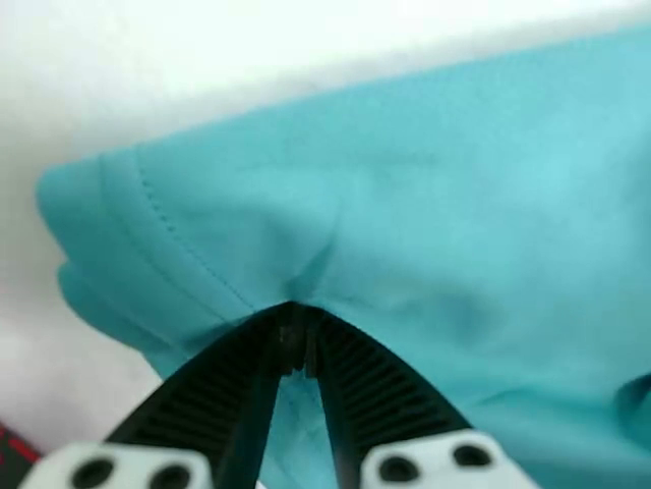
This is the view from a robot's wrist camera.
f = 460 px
Measured from the camera, pixel (497,106) is 3.9 in away.
Between pixel (73,384) and pixel (17,100), the more distant from the lens is pixel (73,384).
Measured point to point, pixel (273,310) and pixel (73,384) are 3.4 in apart.
Pixel (273,310) lies at roughly 4.9 in from the camera.
Checking pixel (78,204) against pixel (89,398), the farther from the camera turns out to be pixel (89,398).
The straight-line distance between pixel (195,144) and pixel (78,204) is 1.3 in.
Pixel (195,144) lies at roughly 4.0 in from the camera.
Measured in 3D, the distance from pixel (17,100) to pixel (89,398) is 4.2 in.
